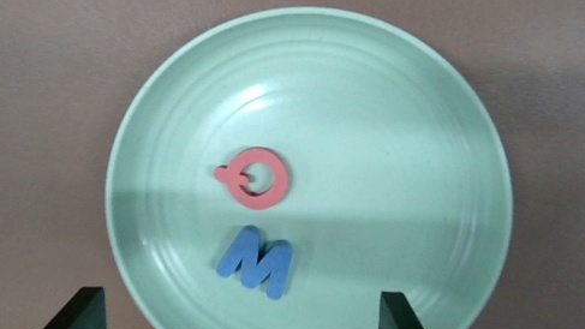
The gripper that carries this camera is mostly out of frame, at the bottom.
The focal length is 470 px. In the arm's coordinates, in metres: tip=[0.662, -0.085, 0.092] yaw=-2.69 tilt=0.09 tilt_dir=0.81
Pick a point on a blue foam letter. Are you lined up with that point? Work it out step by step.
Blue foam letter: pixel (273, 268)
Spot straight below the gripper: (267, 232)
Error right in the image: about 0.003 m
Error up in the image: about -0.018 m
Image right, in the arm's axes = (cos(yaw), sin(yaw)) = (cos(-2.69), sin(-2.69)) = (-0.900, -0.436)
Image up, in the arm's axes = (-sin(yaw), cos(yaw)) = (0.436, -0.900)
Move = error right * image right + error up * image up = 0.003 * (-0.900, -0.436) + (-0.018) * (0.436, -0.900) = (-0.011, 0.015) m
Target = tip + move = (0.662, -0.085) + (-0.011, 0.015) = (0.651, -0.070) m
Distance to move = sqrt((-0.011)^2 + 0.015^2) = 0.019 m
Lined up (within 0.02 m)? 0.019 < 0.02, so yes
